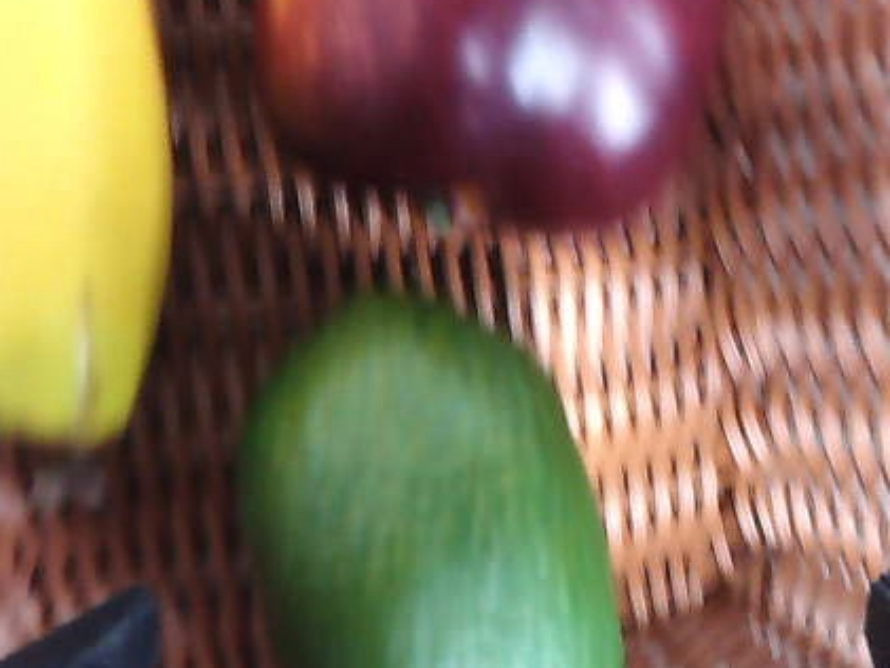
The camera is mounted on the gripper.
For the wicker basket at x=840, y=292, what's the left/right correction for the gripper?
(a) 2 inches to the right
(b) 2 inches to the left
a
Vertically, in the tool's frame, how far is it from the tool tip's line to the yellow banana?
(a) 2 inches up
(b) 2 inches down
a
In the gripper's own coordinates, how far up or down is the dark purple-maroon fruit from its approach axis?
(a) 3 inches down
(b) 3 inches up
b
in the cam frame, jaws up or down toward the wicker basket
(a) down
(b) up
b
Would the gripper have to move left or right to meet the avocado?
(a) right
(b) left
b
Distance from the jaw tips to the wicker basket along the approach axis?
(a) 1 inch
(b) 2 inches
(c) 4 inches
b
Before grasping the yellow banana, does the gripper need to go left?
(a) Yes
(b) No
a
